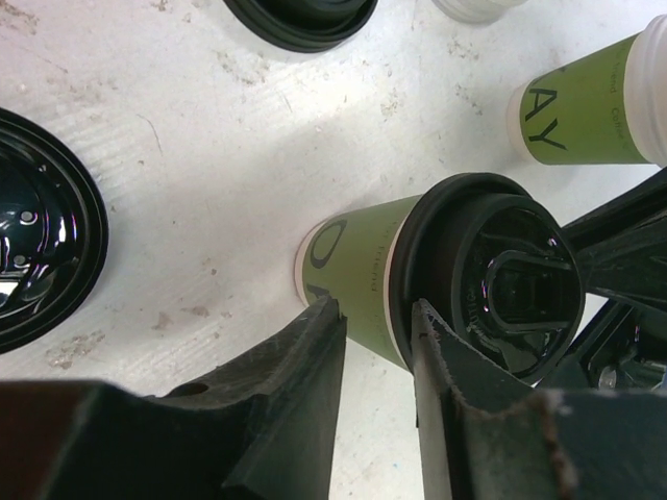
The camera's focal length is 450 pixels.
(1) What distance is the black lid located at (29, 218) from the camera at?
A) 1.8 inches
B) 6.8 inches
C) 3.5 inches
D) 0.9 inches
Solution: B
(2) how far is the cup located at (627, 106) off the gripper centerline, left or right?
A) left: 5.4 inches
B) right: 5.4 inches
Solution: B
(3) Advance the TCP 10 inches along its approach direction: would it remain short of the cup located at (627, 106)?
A) No
B) Yes
Solution: A
